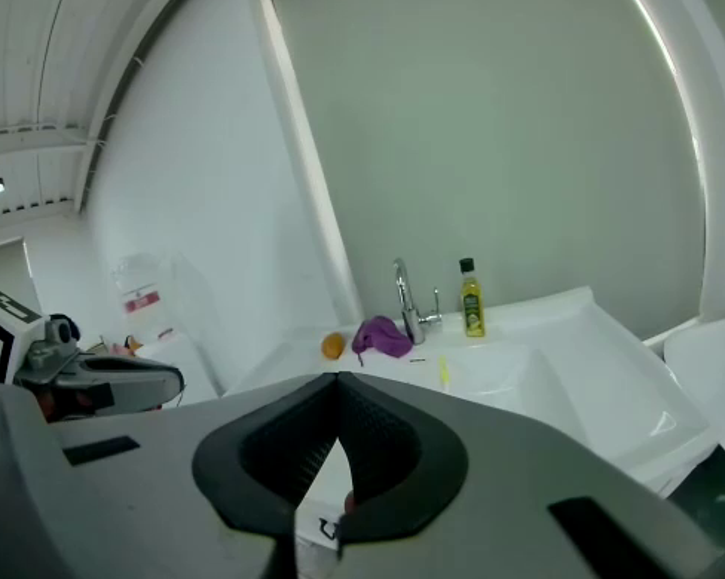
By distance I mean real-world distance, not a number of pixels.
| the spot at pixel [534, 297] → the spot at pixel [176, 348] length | 164.0 centimetres |
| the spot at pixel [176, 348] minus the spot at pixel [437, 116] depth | 42.0 centimetres |
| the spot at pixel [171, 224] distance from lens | 93.0 centimetres |
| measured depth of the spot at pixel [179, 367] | 99.0 centimetres |
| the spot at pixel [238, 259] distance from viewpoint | 81.9 centimetres |
